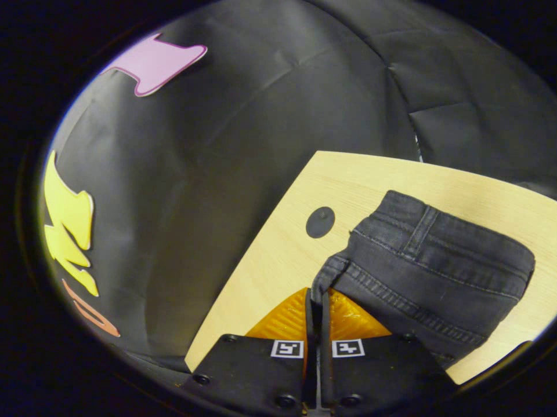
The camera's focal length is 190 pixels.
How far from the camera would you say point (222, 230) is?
Roughly 16.6 in.
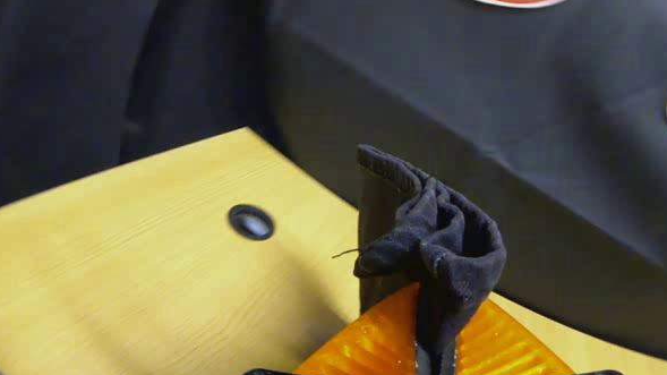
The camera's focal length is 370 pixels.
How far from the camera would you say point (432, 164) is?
Roughly 16.7 in.
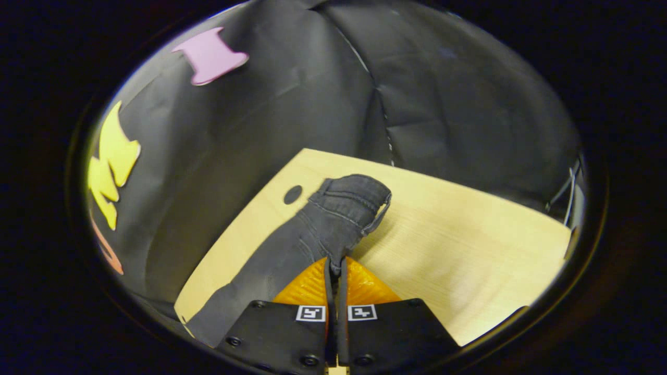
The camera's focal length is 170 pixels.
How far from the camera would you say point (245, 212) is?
Roughly 16.5 in.
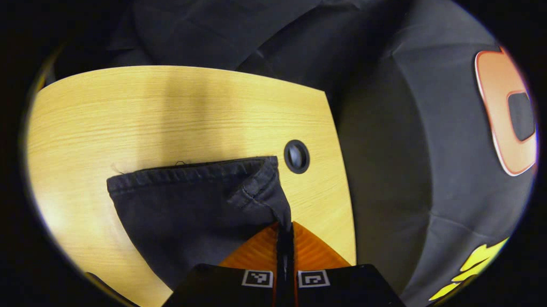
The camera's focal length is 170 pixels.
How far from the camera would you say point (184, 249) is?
Roughly 4.8 in.
